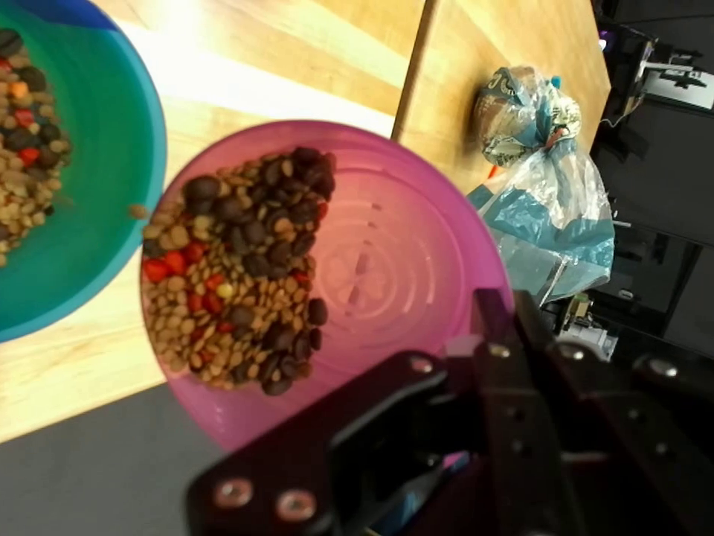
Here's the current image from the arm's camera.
Measure the width of the grain mix at (236, 317) from the image.
(1) 23 mm
(2) 35 mm
(3) 53 mm
Answer:
3
What depth would a depth sensor at the camera report for the round green plastic bowl?
(1) 214 mm
(2) 147 mm
Answer:
1
